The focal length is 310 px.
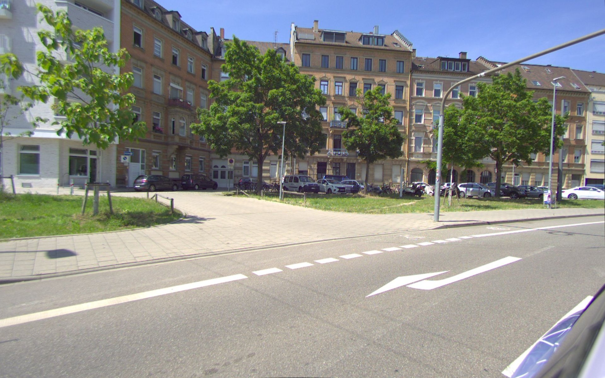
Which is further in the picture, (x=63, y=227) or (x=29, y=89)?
(x=29, y=89)

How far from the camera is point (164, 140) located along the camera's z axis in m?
32.8

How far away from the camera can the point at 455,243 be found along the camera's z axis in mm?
8327

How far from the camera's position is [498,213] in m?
16.4

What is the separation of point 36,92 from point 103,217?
3825mm

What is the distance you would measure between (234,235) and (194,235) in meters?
1.00

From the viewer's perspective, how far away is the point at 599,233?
10588 millimetres

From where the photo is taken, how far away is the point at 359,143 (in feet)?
83.6

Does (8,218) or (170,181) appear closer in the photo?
(8,218)

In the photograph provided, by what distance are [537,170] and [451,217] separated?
4114 centimetres

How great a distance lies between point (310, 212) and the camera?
13.6 metres

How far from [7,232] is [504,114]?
108ft

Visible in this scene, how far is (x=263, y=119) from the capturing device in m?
21.5

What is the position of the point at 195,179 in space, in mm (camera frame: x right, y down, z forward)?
(-10645, -641, 32295)

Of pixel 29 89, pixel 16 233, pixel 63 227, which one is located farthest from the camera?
pixel 29 89

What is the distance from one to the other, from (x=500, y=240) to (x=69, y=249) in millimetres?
10642

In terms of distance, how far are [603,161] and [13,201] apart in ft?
214

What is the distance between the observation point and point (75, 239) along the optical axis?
6.99 m

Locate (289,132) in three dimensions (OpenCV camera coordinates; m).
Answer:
(-0.71, -4.02, 24.86)

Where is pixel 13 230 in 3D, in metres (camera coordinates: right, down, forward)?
(-6.87, 1.04, 7.55)

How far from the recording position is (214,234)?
8310 mm

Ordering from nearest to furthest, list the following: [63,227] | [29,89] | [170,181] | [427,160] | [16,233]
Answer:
1. [16,233]
2. [63,227]
3. [29,89]
4. [170,181]
5. [427,160]

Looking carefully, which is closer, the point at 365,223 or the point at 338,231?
the point at 338,231
